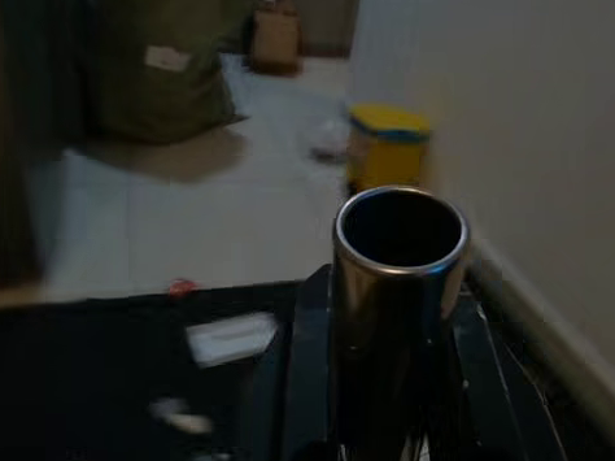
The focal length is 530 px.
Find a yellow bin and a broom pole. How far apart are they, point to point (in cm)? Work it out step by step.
Yellow bin: at (388, 146), depth ≈ 129.5 cm
Broom pole: at (396, 295), depth ≈ 7.0 cm
Offset across the image ≈ 21.7 cm
Depth offset = 129.5 − 7.0 = 122.5 cm
Total distance = √(offset across the image² + depth offset²) = √(21.7² + 122.5²) = 124.4 cm
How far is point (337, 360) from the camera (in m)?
0.077
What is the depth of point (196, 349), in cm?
89.7
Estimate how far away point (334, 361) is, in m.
0.074
